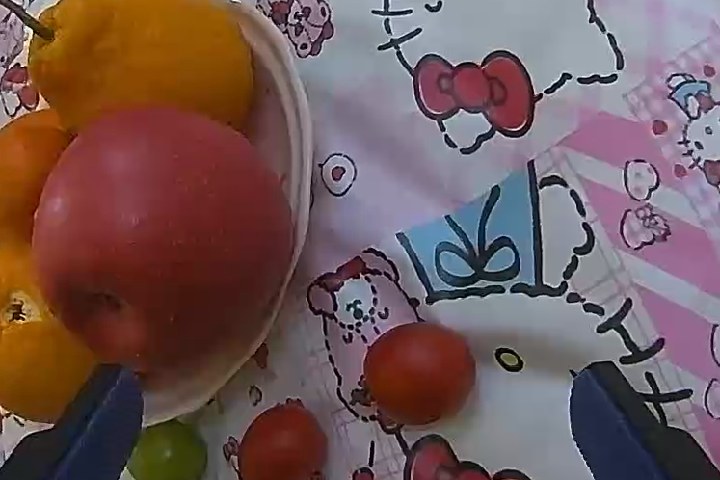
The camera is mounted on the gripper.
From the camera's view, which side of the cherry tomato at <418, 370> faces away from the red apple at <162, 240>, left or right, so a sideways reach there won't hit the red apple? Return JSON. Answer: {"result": "right"}
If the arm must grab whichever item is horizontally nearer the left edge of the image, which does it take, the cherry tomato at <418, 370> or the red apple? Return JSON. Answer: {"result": "the red apple"}
